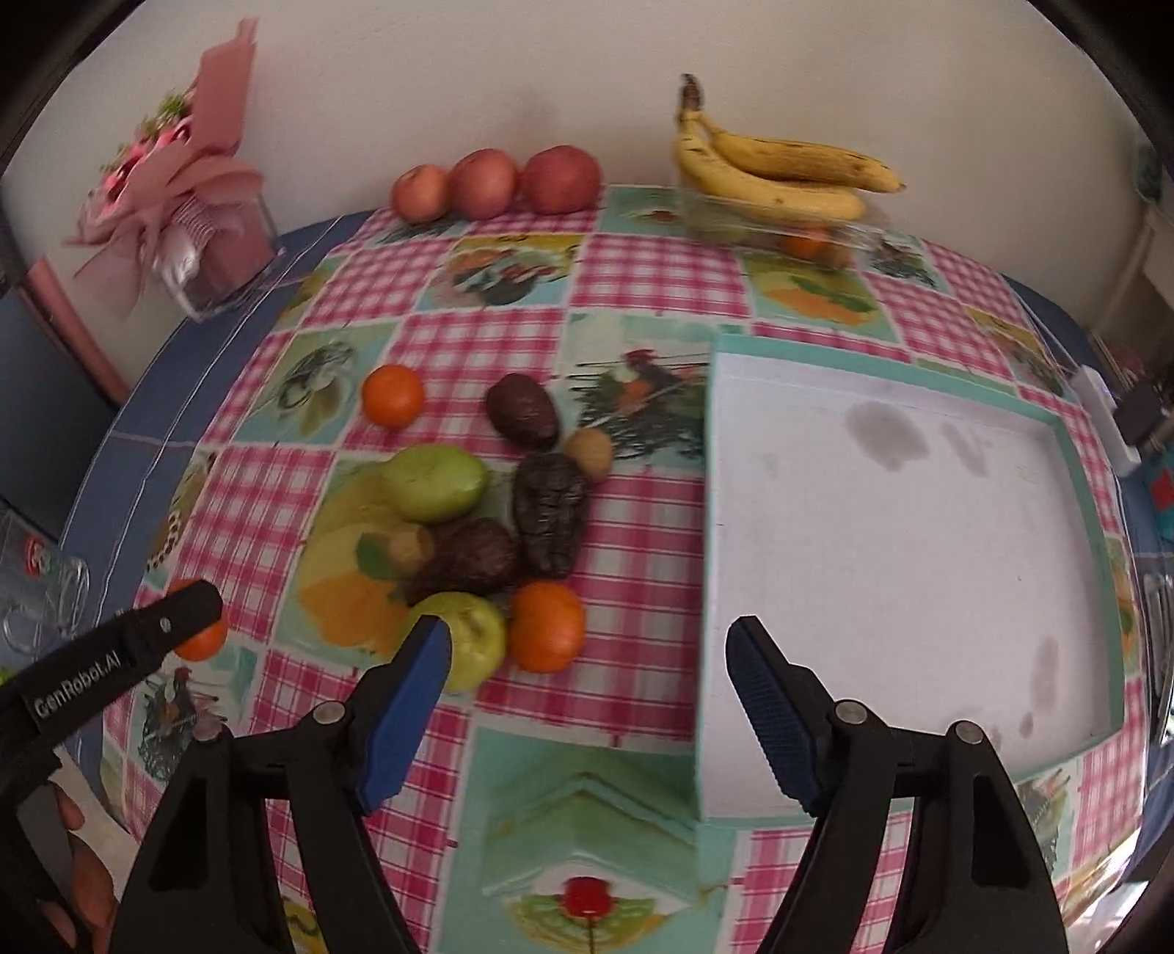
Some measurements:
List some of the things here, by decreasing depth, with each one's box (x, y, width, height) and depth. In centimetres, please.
- red apple: [390, 164, 60, 61]; 35.6 cm
- red apple: [449, 148, 69, 72]; 33.8 cm
- red apple: [521, 145, 81, 70]; 32.7 cm
- orange fruit: [779, 227, 51, 34]; 29.0 cm
- clear plastic container: [677, 181, 211, 88]; 28.1 cm
- yellow banana: [697, 112, 206, 80]; 26.1 cm
- yellow banana: [674, 106, 193, 115]; 25.5 cm
- orange fruit: [361, 364, 65, 65]; 22.5 cm
- orange fruit: [508, 580, 78, 93]; 15.6 cm
- green apple: [401, 591, 106, 102]; 15.0 cm

